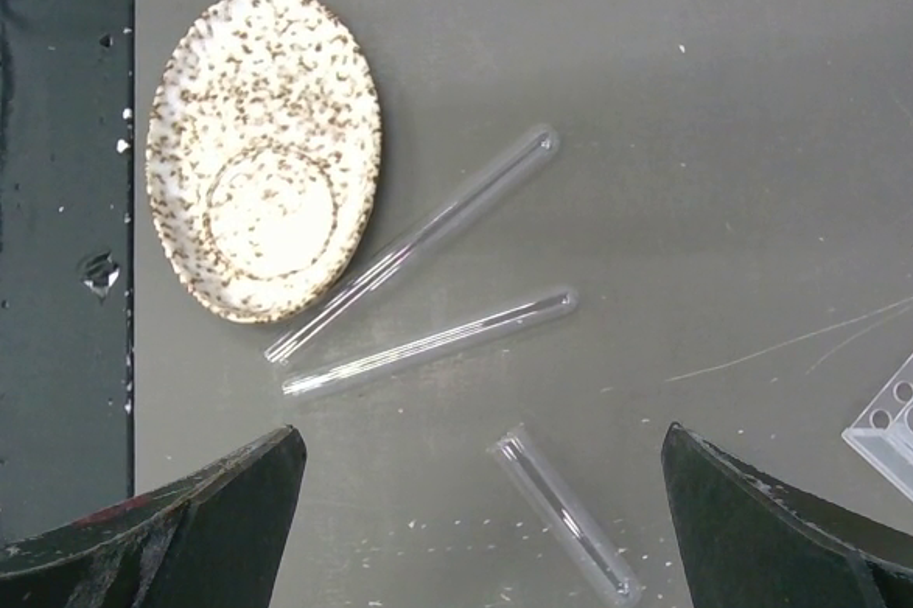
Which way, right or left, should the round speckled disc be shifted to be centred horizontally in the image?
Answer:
right
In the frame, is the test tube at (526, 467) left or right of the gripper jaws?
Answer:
right
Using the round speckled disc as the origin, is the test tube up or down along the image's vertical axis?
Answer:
down
